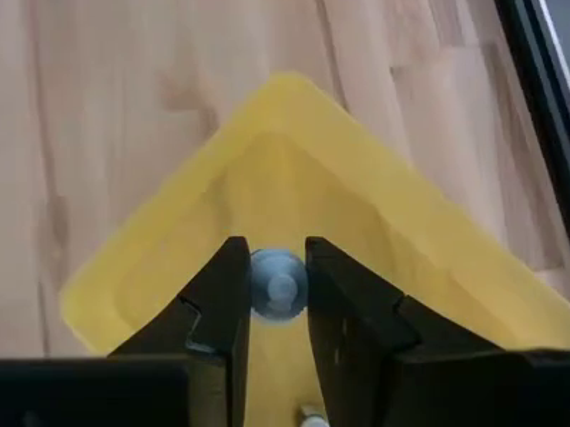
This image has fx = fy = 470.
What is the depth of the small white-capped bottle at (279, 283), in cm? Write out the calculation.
True size ≈ 1.6 cm
Opposite edges: (279, 249), (279, 322)
Size in the image = 322 − 249 = 73 px
Distance = focal length × true size ÷ size in the image = 470 × 1.6 ÷ 73 = 10.3 cm
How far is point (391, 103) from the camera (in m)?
0.338
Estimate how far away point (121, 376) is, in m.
0.034
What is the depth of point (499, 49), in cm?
35.1
